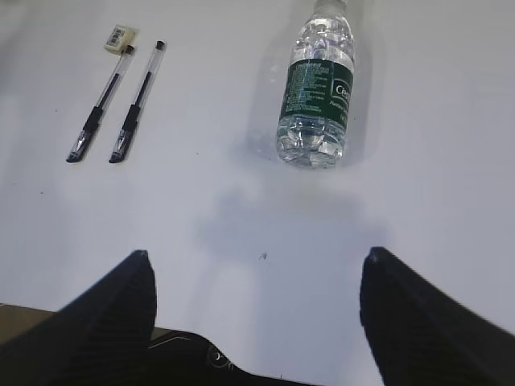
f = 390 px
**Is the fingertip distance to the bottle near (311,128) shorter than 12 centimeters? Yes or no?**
no

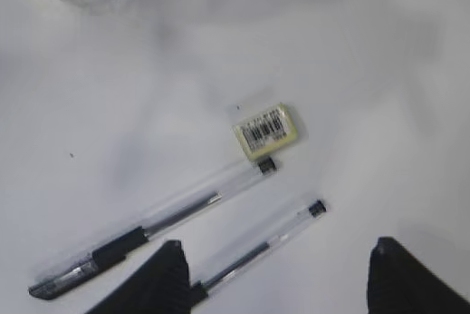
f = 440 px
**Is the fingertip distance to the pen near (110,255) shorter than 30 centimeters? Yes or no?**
yes

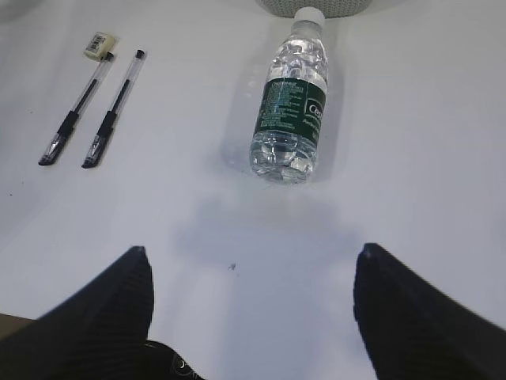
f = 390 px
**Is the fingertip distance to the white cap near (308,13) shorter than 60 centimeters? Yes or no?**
yes

